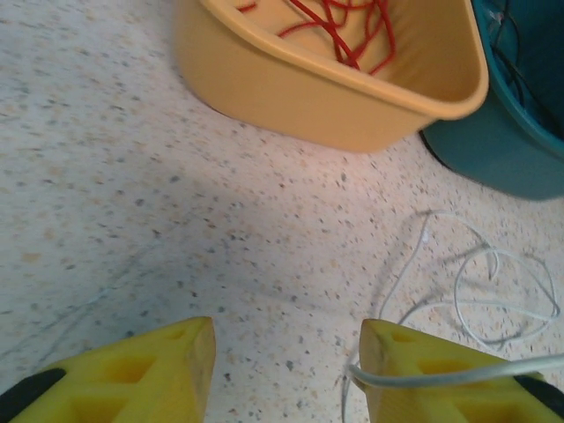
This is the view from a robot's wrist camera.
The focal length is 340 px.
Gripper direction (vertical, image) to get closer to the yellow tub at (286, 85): up.
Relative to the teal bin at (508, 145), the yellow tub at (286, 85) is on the left in the image.
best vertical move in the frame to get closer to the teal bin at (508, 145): up
